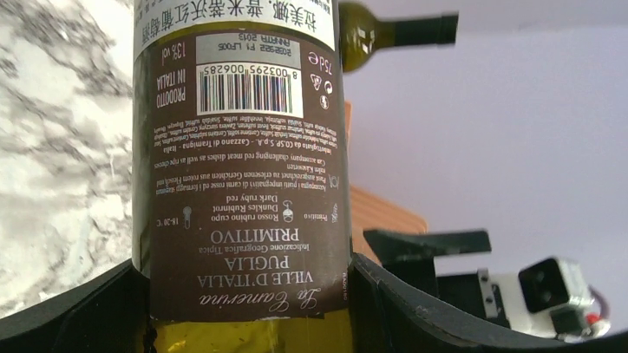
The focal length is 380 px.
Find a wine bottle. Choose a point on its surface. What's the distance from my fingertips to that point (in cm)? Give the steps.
Where the fingertips would meet: at (246, 260), depth: about 14.9 cm
Wine bottle: at (242, 218), depth: about 9.6 cm
Forward = object depth - fingertip depth = 9.6 - 14.9 = -5.3 cm
Right of the fingertips: about 0.1 cm
Down from the fingertips: about -1.7 cm
Distance = sqrt(forward^2 + right^2 + down^2) = sqrt((-5.3)^2 + 0.1^2 + (-1.7)^2) = 5.6 cm
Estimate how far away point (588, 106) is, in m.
0.714
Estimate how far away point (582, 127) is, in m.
0.715
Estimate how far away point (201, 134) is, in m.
0.099
